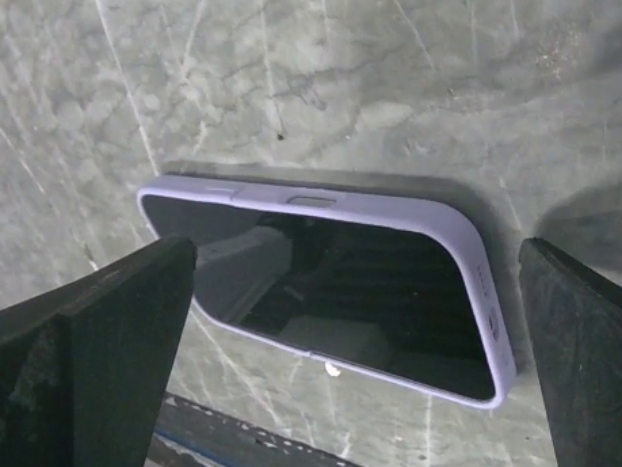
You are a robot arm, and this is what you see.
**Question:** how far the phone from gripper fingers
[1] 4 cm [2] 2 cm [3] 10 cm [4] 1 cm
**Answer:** [1] 4 cm

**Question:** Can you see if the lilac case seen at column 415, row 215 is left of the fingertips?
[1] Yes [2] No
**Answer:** [2] No

